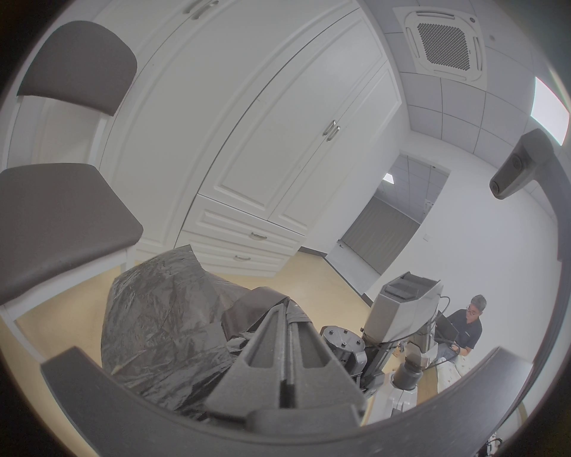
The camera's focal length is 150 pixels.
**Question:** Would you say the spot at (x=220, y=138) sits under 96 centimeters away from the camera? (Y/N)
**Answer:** Y.

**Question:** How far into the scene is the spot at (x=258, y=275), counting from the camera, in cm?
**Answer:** Approx. 111.4 centimeters.

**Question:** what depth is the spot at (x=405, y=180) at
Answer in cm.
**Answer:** Approx. 359.7 centimeters.

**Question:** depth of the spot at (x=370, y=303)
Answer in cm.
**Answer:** Approx. 194.3 centimeters.

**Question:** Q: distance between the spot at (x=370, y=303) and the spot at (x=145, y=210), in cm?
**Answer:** Approx. 258.0 centimeters.

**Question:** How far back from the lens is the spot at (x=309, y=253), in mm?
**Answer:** Approx. 2429 millimeters.

